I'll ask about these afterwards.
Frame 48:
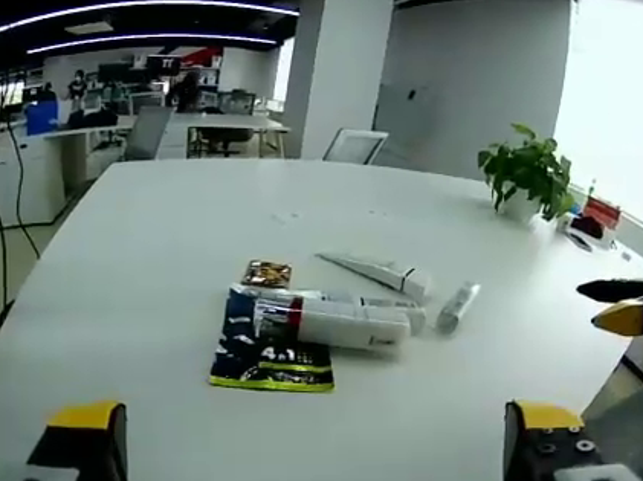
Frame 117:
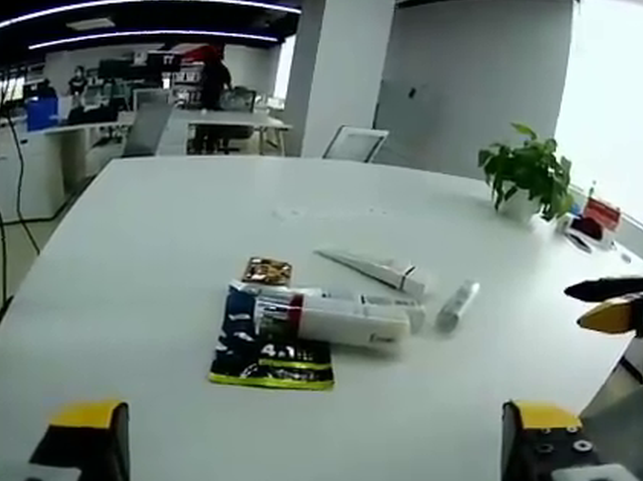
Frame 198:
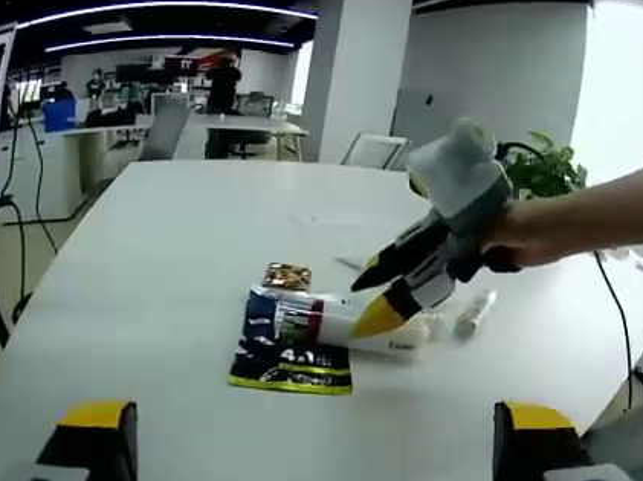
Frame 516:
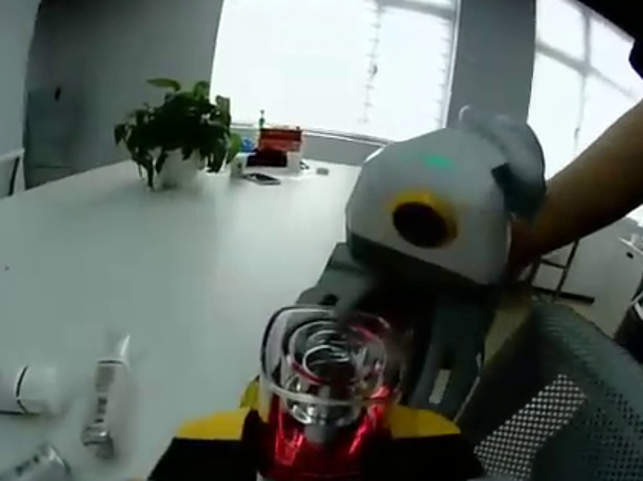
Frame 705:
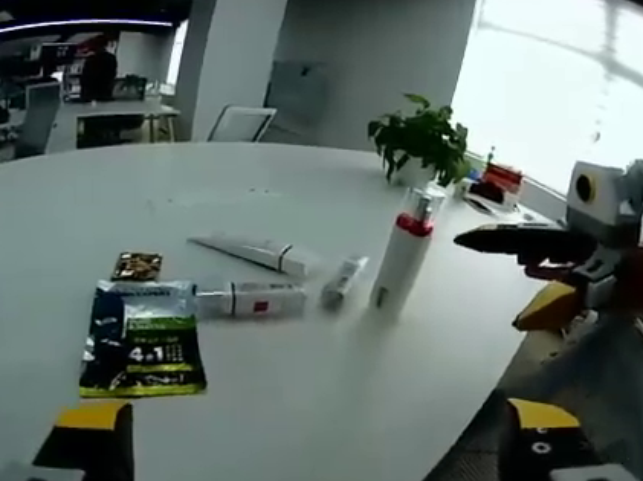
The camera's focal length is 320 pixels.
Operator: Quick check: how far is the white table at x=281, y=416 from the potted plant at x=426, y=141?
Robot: 975 mm
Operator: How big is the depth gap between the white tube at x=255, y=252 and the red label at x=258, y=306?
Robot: 95 mm
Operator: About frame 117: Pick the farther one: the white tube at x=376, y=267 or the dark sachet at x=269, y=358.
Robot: the white tube
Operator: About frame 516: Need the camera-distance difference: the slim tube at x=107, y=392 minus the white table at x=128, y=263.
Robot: -248 mm
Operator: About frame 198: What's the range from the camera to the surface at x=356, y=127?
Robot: 2986 mm
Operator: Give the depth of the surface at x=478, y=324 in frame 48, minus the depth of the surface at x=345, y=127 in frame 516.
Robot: -1876 mm
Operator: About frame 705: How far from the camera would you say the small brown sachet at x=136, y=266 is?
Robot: 367 mm
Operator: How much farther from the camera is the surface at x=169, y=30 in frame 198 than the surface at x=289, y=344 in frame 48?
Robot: 4186 mm
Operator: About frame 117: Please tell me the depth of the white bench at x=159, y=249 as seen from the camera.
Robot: 457 mm
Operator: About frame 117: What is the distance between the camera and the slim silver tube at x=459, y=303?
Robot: 400 mm
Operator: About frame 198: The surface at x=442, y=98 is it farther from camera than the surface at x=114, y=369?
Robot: yes
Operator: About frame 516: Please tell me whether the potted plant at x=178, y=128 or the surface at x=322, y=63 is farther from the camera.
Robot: the surface at x=322, y=63
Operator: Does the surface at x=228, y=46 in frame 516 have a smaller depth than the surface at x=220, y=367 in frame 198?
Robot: no
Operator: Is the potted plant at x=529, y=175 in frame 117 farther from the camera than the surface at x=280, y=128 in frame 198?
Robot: no
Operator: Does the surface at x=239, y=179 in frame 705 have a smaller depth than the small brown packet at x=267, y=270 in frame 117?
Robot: no
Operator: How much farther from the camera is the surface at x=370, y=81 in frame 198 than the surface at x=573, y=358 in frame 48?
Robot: 2467 mm
